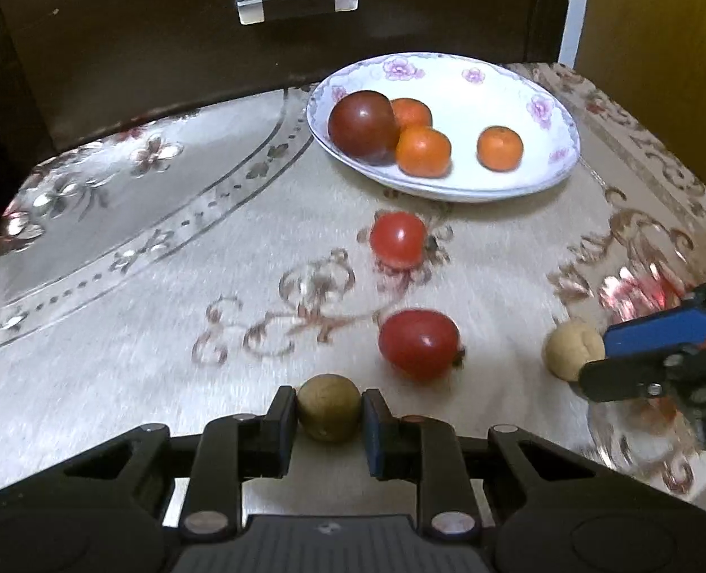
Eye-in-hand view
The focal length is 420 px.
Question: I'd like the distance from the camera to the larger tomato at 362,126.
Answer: About 225 millimeters.

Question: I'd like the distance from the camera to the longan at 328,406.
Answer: About 136 millimeters.

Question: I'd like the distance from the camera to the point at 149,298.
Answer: About 201 millimeters.

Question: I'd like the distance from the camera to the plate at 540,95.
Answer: About 268 millimeters.

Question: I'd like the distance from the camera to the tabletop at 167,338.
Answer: About 187 millimeters.

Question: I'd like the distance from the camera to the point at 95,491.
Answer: About 58 millimeters.

